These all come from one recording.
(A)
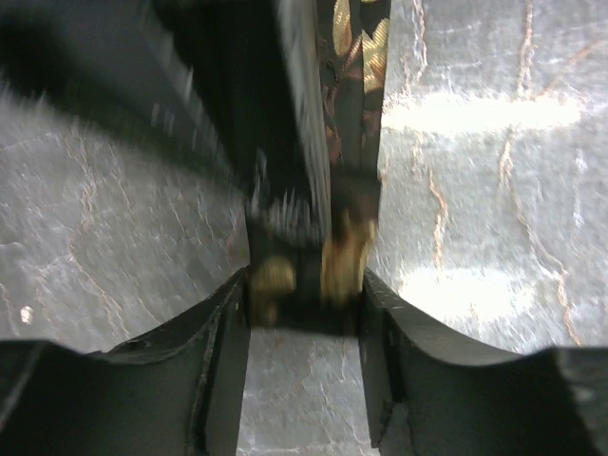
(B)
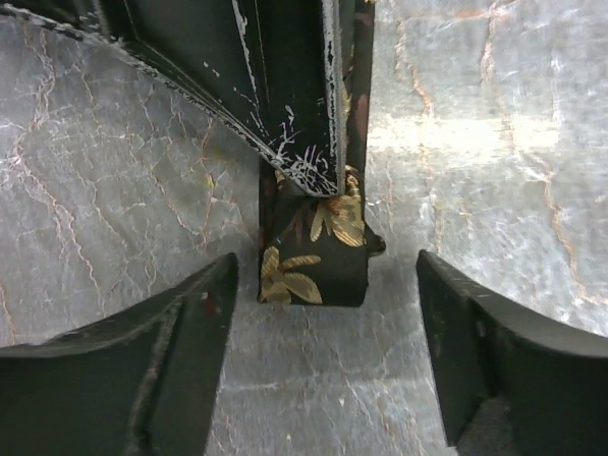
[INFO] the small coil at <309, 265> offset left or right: 0.006 m left
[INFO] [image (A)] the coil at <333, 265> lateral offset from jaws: 0.010 m right
